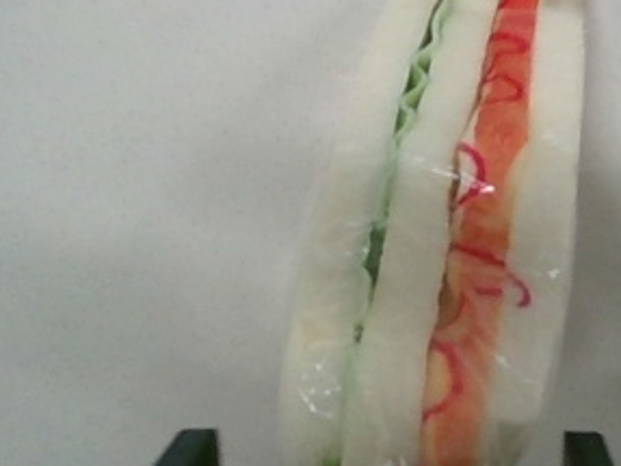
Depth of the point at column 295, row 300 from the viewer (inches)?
6.5
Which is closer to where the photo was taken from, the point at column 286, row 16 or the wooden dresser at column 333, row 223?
Not in this picture
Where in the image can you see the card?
Not in this picture
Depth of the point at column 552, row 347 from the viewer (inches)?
6.1
